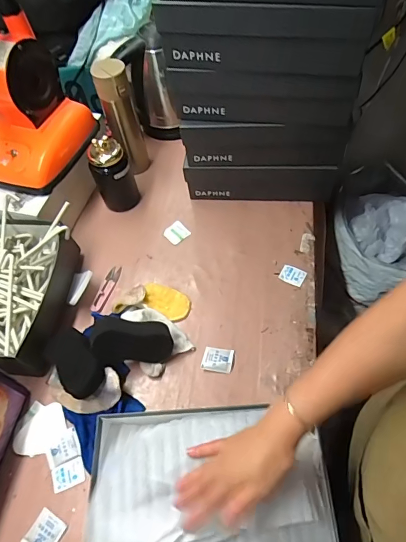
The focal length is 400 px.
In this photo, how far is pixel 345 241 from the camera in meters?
0.864

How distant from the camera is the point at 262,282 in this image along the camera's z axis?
74.1cm

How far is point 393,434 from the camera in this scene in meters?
0.395

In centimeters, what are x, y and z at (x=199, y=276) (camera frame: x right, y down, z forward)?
(-0.6, 1.0, 76.2)

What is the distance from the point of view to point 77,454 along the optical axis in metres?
0.610

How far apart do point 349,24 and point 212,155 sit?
308mm

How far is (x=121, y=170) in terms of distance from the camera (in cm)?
77.1

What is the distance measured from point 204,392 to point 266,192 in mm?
416

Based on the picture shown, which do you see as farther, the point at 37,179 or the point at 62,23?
the point at 62,23

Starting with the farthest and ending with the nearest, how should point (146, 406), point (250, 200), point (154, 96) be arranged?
point (154, 96), point (250, 200), point (146, 406)

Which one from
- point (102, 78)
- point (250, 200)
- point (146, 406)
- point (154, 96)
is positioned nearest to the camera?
point (146, 406)

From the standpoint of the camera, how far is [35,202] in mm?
749

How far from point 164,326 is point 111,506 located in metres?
0.261

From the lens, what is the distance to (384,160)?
1.007m

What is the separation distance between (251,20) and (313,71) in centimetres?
11.7

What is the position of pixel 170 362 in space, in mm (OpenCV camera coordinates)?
(-53, 152, 670)

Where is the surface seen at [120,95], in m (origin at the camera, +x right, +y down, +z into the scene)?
(-0.154, -0.329, 0.757)

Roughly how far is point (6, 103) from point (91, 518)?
0.656 metres

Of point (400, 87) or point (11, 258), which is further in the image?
point (400, 87)

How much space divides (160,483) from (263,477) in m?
0.145

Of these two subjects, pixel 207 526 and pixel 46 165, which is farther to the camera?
pixel 46 165

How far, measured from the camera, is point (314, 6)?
50.2cm

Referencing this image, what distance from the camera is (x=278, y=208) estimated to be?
0.822 m
